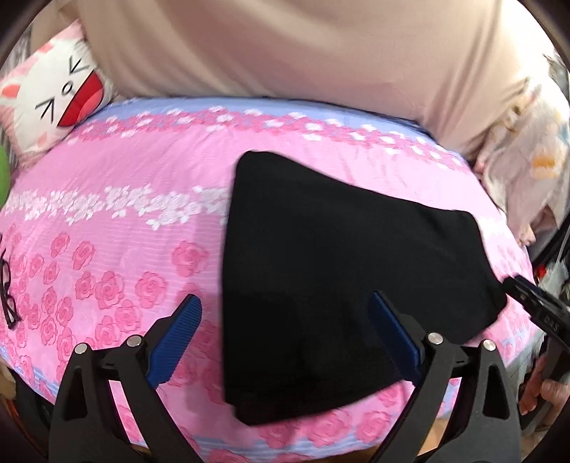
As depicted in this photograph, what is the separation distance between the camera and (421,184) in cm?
34.4

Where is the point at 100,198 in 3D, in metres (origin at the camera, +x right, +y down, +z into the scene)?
(-0.254, -0.046, 0.223)

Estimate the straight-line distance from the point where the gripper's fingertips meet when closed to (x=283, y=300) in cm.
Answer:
2.6

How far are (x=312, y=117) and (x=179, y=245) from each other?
41.7cm

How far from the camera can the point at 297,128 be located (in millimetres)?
404

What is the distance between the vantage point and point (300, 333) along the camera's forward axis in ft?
0.46

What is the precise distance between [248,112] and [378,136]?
0.30 m

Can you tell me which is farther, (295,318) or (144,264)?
(144,264)

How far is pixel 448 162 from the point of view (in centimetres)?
45.0

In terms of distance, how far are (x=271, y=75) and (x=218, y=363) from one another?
54.8cm

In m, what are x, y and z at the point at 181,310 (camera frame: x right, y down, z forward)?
(-0.048, 0.037, 0.091)

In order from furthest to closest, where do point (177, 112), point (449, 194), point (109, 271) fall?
point (177, 112), point (449, 194), point (109, 271)

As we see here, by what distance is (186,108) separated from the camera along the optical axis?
0.43 meters

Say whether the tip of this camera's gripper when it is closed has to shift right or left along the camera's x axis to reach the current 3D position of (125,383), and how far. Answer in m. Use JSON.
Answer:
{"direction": "left", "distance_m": 0.047}

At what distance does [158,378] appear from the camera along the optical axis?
5.6 centimetres

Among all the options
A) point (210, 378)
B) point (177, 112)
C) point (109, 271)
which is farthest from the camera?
point (177, 112)

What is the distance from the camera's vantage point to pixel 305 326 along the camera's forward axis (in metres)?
0.14

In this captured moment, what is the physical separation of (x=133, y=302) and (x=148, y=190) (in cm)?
15.2

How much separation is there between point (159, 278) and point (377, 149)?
0.44 meters

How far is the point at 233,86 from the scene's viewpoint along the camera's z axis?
45.4cm

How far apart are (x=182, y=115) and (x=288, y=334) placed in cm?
47.8

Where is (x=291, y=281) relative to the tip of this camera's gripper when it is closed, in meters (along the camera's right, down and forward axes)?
(0.007, 0.002, 0.030)

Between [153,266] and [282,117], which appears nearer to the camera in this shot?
[153,266]

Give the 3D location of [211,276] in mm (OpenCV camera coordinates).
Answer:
(-64, 40, 187)

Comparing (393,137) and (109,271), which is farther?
(393,137)

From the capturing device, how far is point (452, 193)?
13.83 inches

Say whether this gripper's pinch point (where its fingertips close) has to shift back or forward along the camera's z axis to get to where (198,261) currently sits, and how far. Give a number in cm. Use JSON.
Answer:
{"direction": "forward", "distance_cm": 6.4}
